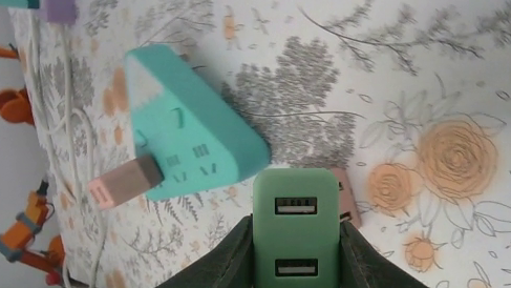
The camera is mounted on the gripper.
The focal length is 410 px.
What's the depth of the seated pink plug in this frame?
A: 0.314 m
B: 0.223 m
A
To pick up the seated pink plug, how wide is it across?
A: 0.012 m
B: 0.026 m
B
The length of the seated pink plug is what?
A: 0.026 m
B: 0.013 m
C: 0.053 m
C
